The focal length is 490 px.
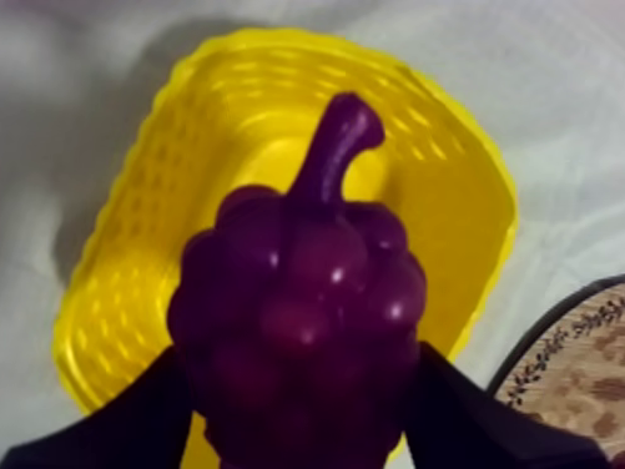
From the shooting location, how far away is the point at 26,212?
12.43 inches

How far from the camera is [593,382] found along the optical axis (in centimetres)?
37.9

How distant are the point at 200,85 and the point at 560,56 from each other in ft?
0.991

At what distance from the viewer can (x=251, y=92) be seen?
0.301 metres

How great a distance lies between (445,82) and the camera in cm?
34.2

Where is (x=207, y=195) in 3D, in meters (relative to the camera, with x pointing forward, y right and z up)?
(0.323, -0.071, 0.027)

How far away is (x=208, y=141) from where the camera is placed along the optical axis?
306 millimetres

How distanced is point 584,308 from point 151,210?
347 mm

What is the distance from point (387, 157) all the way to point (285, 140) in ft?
0.239

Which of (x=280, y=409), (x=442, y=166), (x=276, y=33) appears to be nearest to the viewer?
(x=280, y=409)

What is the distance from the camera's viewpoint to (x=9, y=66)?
0.986 ft

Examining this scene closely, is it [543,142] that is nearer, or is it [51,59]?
[51,59]

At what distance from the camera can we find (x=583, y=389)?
1.242ft

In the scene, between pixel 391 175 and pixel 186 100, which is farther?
pixel 391 175

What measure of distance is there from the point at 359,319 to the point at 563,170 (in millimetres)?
335

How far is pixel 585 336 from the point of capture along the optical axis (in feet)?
1.203

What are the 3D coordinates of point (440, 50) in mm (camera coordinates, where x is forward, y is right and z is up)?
(339, 99, 139)
